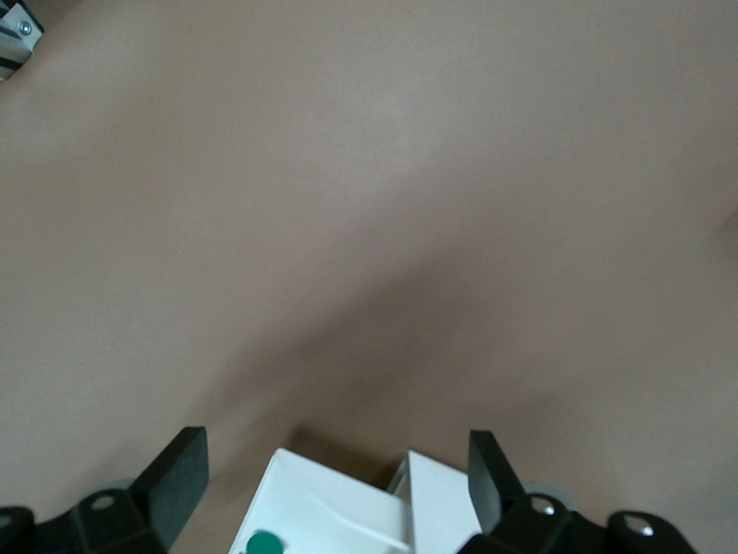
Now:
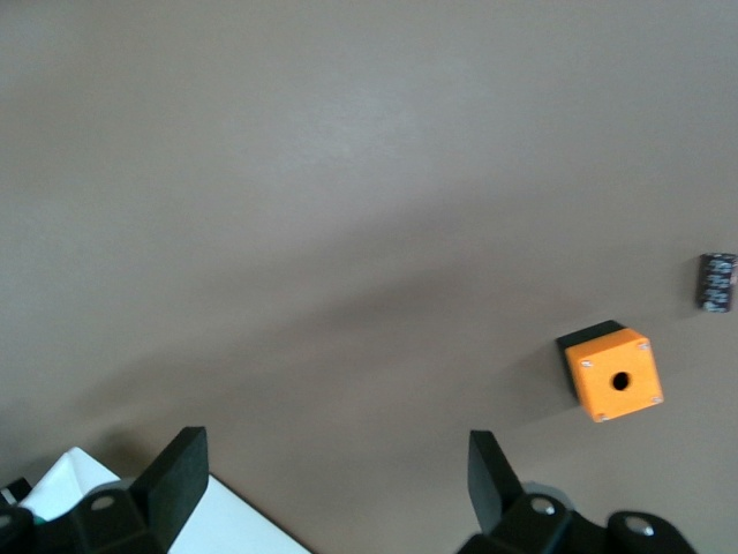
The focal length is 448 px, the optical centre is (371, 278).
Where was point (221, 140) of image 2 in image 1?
[332, 84]
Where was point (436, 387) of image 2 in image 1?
[635, 282]
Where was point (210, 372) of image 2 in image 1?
[384, 340]
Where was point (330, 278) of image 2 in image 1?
[486, 196]
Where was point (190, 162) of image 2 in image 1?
[306, 119]
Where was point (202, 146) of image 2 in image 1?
[314, 97]
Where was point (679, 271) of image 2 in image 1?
out of view
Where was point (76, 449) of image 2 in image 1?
[280, 449]
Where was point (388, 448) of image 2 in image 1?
[597, 367]
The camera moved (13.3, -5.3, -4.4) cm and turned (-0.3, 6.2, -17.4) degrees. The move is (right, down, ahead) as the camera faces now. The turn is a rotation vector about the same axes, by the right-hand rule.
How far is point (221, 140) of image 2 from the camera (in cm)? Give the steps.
Same point in image 1: (332, 84)
Lens distortion: small
Corrected for the turn = (332, 84) rotated by (0.3, -6.2, 17.4) degrees = (344, 69)
Shift in x = 344 - 221 = 123 px
Pixels from centre = 344 - 371 = -27 px
Depth = (focal length · move right - pixels from centre · move ahead) / shift = (448 · 13.3 - (-27) · (-4.4)) / 123 = (5958.4 - 118.8) / 123 = 5839.6 / 123 = 47.5 cm
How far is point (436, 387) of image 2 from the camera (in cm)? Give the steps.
Same point in image 1: (635, 282)
Lens distortion: small
Corrected for the turn = (635, 282) rotated by (0.3, -6.2, 17.4) degrees = (562, 347)
Shift in x = 562 - 436 = 126 px
Pixels from centre = 562 - 371 = 191 px
Depth = (focal length · move right - pixels from centre · move ahead) / shift = (448 · 13.3 - 191 · (-4.4)) / 126 = (5958.4 - (-840.4)) / 126 = 6798.8 / 126 = 54.0 cm
